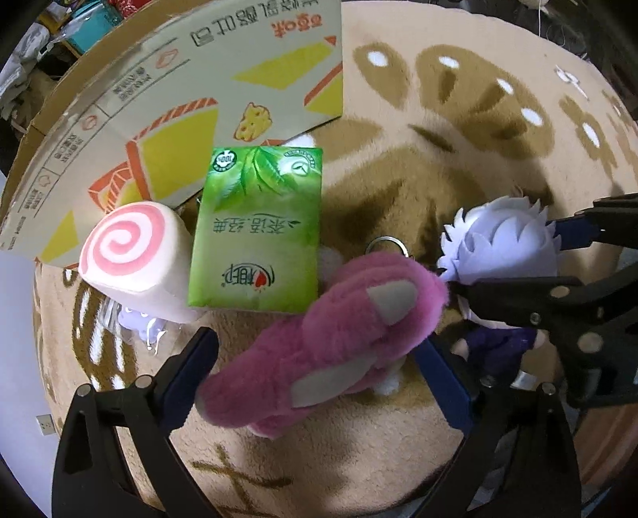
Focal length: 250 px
I'd like to know which is nearer the camera: the doll seen at (503,243) or the beige rug seen at (479,159). The doll.
What's the camera depth reading for the spot at (366,63)? 0.171 metres.
i need the depth for the pink plush toy seen at (331,343) 0.082 metres.
Measure the pink-swirl roll plush seen at (132,259) to the pink plush toy seen at (331,343), straight line. 0.103 metres.
If I drew a straight line from the green tissue pack seen at (255,231) to the doll seen at (503,243), how long would it be? 0.109 metres.
how far away is the open cardboard box seen at (180,80) from the camera in this shot 0.074 metres.
